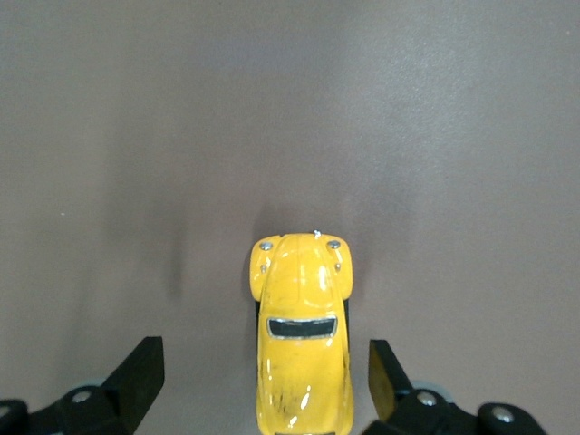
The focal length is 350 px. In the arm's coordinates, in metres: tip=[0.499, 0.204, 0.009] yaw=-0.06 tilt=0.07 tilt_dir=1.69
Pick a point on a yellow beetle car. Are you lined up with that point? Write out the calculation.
Yellow beetle car: at (301, 272)
Spot straight below the gripper: (269, 346)
Offset right in the image ≈ 0.015 m
Offset up in the image ≈ 0.039 m
Image right, in the arm's axes = (cos(yaw), sin(yaw)) = (cos(-0.06), sin(-0.06)) = (0.998, -0.060)
Image up, in the arm's axes = (-sin(yaw), cos(yaw)) = (0.060, 0.998)
Move = offset right × image right + offset up × image up = 0.015 × (0.998, -0.060) + 0.039 × (0.060, 0.998) = (0.017, 0.038) m
Goal = tip + move = (0.499, 0.204) + (0.017, 0.038) = (0.516, 0.242) m
Length of the move = √(0.017² + 0.038²) = 0.042 m
Lined up (within 0.02 m)? 0.042 ≥ 0.02, so no
